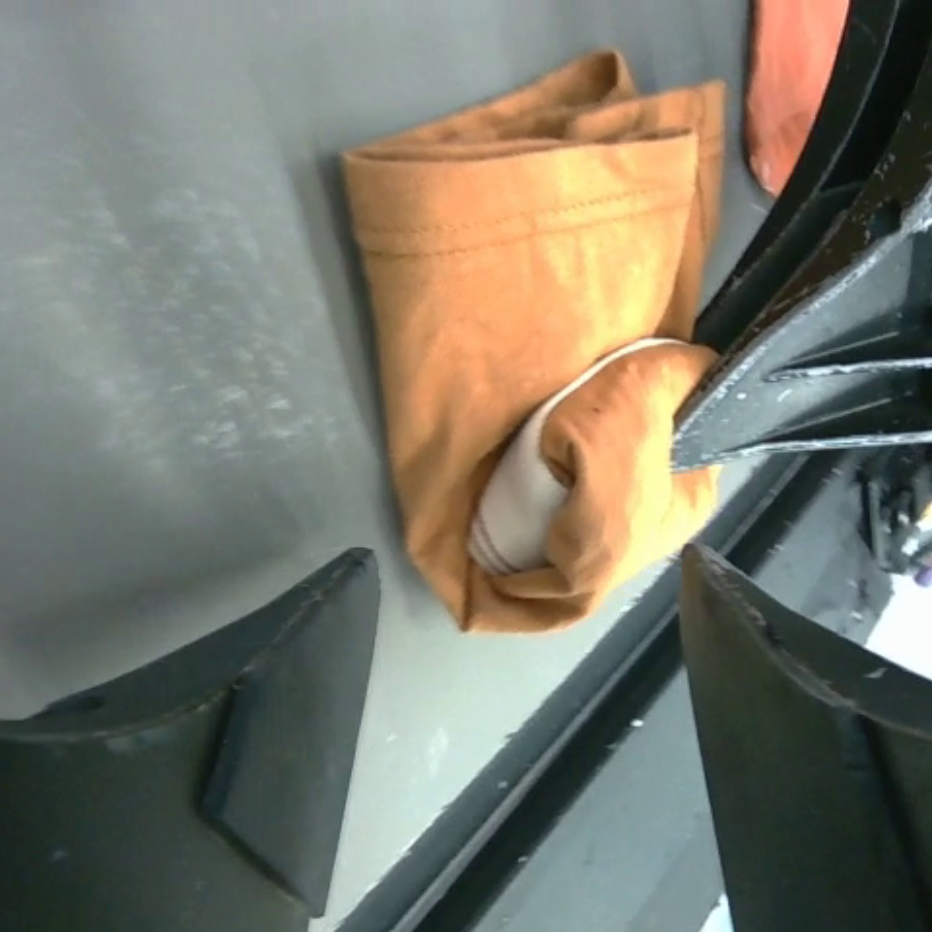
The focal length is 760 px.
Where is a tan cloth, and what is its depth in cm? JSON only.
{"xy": [538, 224], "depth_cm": 14.9}
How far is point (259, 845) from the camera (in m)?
0.09
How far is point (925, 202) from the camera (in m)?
0.16
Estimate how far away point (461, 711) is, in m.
0.19
